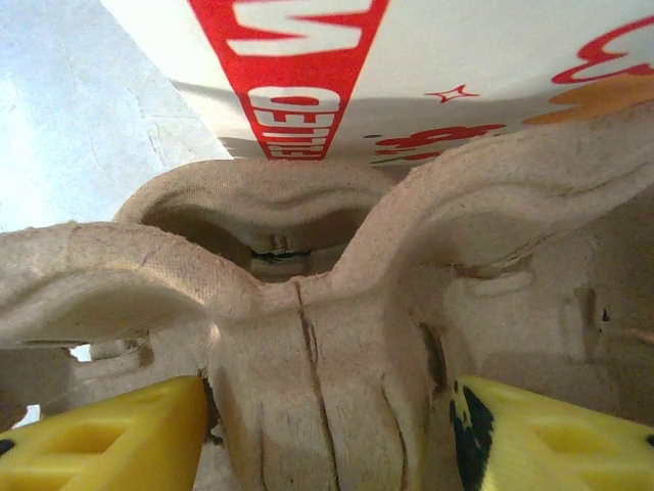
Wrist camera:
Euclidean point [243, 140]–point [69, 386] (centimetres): 8.2
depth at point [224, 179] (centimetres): 10.9
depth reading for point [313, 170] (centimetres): 10.9
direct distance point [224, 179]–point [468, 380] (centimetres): 7.8
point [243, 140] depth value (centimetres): 10.9
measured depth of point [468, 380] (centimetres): 8.6
